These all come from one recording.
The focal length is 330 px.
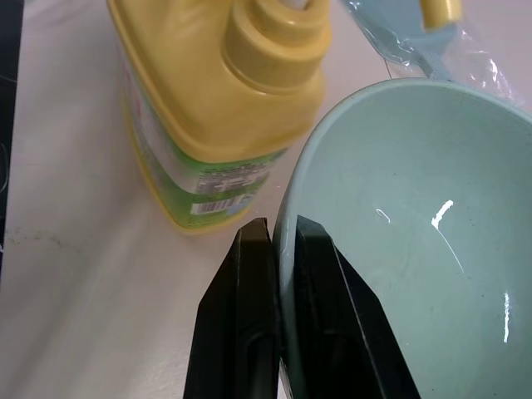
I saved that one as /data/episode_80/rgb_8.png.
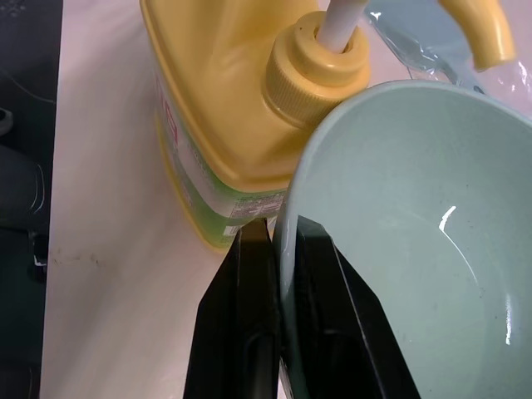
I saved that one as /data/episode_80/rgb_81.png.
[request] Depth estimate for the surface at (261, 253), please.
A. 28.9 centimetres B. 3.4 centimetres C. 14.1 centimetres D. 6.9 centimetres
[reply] D.
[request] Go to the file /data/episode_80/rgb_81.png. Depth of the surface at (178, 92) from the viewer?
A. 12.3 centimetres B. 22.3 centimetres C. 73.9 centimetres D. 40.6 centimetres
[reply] A.
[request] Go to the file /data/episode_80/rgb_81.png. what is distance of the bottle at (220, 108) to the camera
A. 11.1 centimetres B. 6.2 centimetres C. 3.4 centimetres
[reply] A.
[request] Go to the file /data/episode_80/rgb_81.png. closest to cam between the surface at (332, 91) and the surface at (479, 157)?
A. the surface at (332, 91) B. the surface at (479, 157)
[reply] A.
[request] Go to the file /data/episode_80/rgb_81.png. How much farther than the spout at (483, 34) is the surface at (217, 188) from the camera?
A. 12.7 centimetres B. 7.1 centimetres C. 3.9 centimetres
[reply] B.
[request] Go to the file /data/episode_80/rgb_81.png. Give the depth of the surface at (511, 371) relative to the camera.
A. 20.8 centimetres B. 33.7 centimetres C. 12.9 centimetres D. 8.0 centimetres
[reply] C.
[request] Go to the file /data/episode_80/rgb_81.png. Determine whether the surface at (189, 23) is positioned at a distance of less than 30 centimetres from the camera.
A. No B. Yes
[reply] B.
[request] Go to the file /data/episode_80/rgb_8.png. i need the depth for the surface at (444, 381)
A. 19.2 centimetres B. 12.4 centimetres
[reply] B.
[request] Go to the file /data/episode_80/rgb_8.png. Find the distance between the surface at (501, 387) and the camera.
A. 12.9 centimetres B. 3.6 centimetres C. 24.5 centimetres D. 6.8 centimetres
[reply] A.
